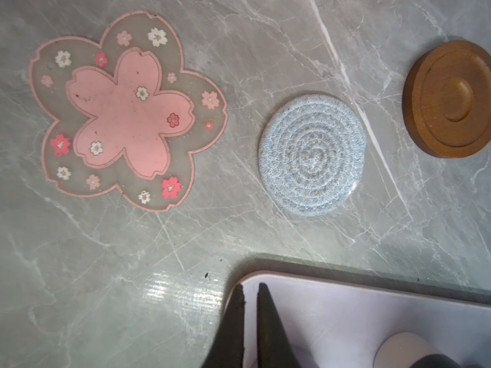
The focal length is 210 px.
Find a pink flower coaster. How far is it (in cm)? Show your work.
Location: (126, 110)
Endpoints: (50, 126), (224, 99)
Apparent span = sqrt((224 - 50)^2 + (126 - 99)^2) = 176 px
True span: about 14.2 cm
Depth = focal length * true span / apparent span = 210 * 14.2 / 176 = 16.9 cm
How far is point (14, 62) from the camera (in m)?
0.166
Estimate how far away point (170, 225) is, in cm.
19.0
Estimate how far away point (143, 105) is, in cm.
17.9
